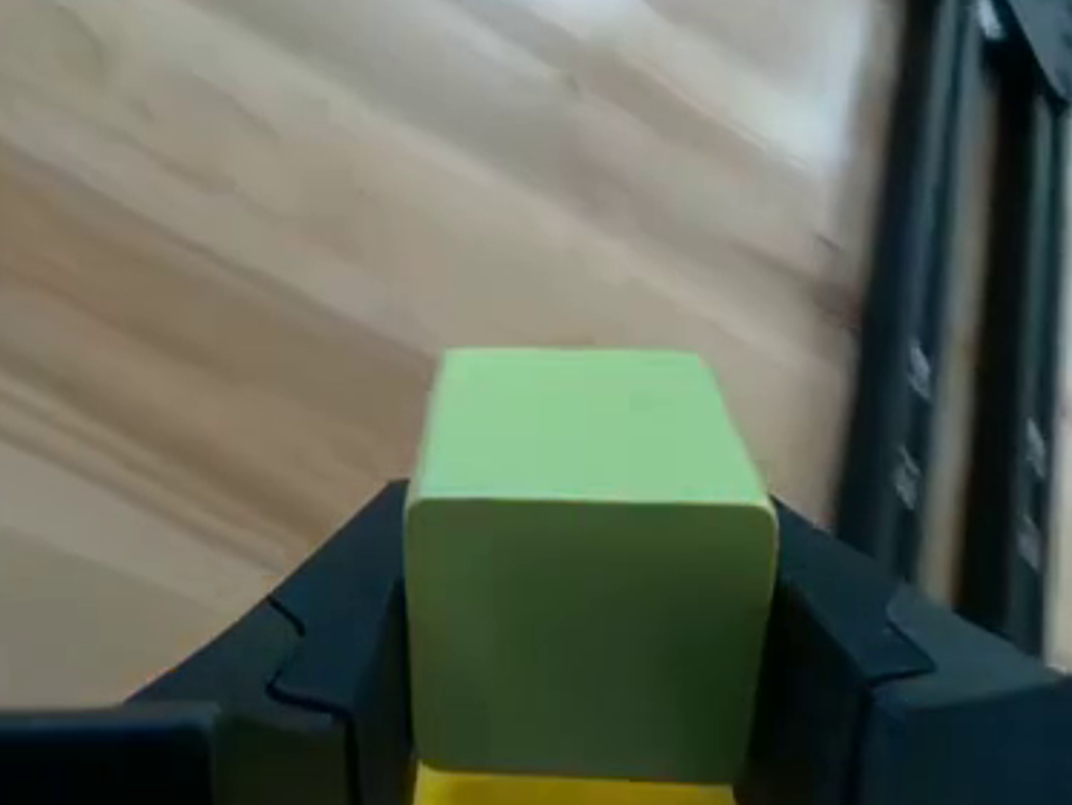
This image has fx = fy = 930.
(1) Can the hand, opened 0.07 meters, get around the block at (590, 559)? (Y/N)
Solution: Y
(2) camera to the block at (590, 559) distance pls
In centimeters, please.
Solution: The depth is 7.7 centimeters.
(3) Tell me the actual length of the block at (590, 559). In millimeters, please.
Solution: Best guess, 42 millimeters.
